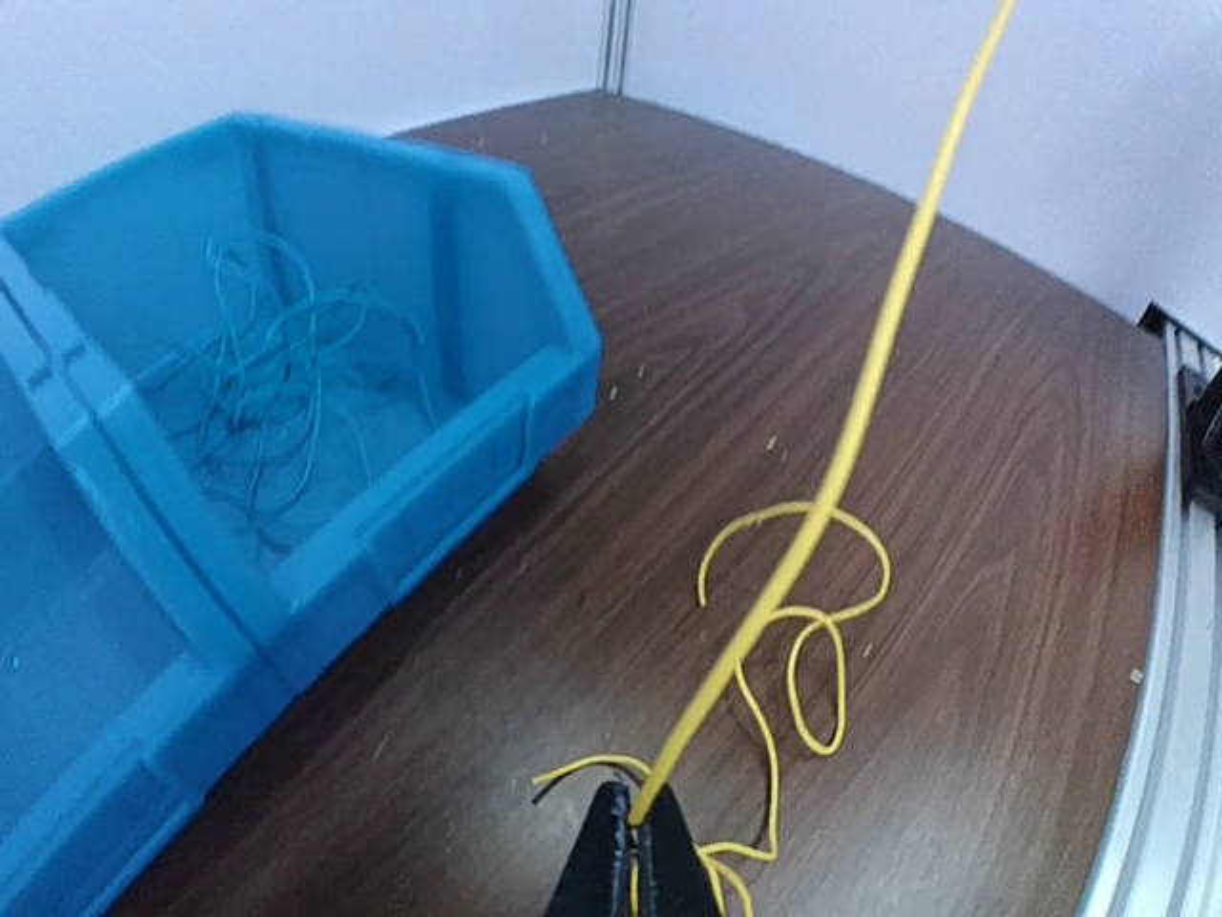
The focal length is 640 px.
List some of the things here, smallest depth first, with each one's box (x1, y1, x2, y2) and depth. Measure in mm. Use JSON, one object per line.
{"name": "blue string", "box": [145, 231, 437, 556], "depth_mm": 280}
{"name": "blue plastic bin", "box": [0, 117, 601, 913], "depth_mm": 281}

